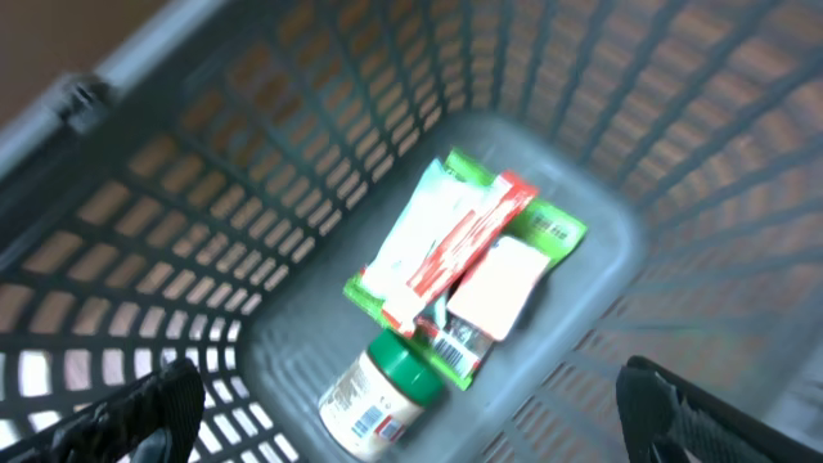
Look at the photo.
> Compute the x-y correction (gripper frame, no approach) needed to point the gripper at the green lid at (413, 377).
Right: 0.1 centimeters / down: 16.1 centimeters.
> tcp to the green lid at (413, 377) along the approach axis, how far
16.0 centimeters.
